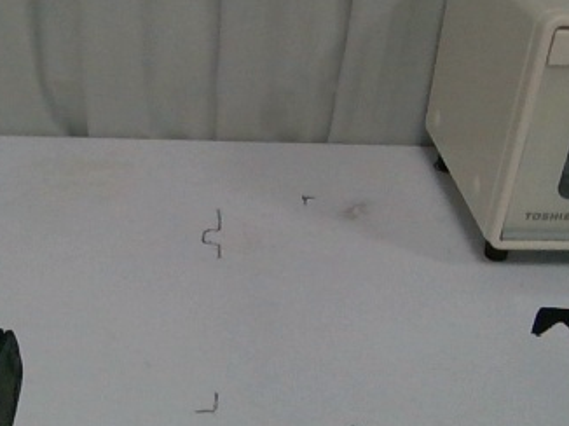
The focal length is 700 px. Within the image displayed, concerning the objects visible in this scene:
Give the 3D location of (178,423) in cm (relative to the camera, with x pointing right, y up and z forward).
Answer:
(-6.1, -12.0, 39.9)

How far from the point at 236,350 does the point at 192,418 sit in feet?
0.206

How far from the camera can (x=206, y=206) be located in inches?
23.24

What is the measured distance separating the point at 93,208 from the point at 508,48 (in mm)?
343

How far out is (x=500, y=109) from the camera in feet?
1.605

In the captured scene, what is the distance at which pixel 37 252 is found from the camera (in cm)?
52.5

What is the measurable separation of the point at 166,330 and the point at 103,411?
0.253 feet

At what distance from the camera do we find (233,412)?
40.8 centimetres

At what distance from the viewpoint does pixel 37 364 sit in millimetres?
429

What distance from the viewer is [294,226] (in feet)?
1.894

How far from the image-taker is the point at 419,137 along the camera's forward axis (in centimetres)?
68.8

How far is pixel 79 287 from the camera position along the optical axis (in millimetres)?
495

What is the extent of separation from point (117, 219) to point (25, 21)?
19.9 centimetres

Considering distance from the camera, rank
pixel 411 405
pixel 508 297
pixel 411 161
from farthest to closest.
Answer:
pixel 411 161 → pixel 508 297 → pixel 411 405

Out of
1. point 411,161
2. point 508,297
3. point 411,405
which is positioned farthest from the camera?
point 411,161

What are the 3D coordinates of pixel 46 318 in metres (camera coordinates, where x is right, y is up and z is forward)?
(-0.163, -0.072, 0.466)

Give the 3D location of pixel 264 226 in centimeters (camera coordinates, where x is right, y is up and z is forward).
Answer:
(-1.7, -1.1, 57.4)

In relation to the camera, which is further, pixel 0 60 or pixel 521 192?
pixel 0 60

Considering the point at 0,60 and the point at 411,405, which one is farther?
the point at 0,60

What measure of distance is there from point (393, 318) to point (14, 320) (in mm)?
259

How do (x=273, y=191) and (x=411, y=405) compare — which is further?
(x=273, y=191)

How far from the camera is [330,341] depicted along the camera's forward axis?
466 millimetres

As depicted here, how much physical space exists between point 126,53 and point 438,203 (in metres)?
0.310
